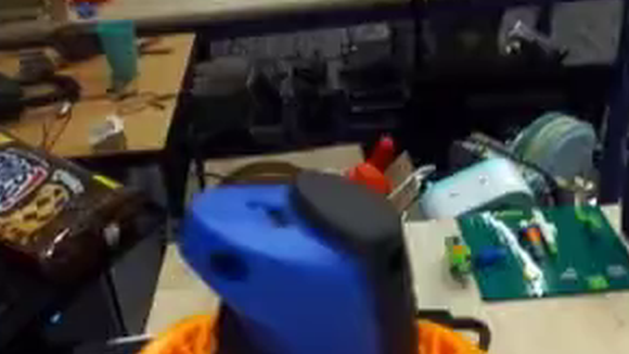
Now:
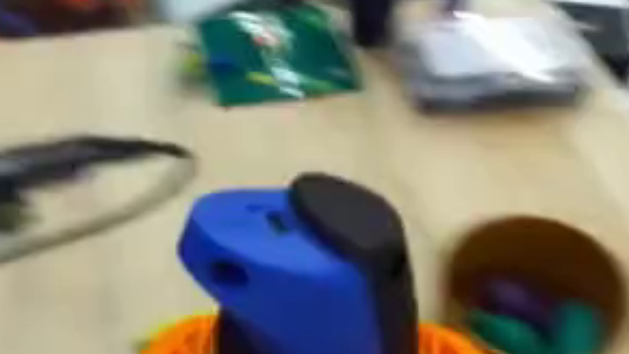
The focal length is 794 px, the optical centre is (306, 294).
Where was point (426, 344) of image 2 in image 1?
on the gripper
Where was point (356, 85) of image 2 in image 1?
out of view
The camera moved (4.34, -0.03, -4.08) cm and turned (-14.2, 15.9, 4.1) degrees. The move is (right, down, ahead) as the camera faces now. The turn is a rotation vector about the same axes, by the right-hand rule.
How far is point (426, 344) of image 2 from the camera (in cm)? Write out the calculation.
In image 1: it moves with the camera, so can't triangulate
Depth: about 16.4 cm
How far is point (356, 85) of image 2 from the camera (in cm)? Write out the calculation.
In image 1: out of view, so can't triangulate
Depth: about 86.9 cm
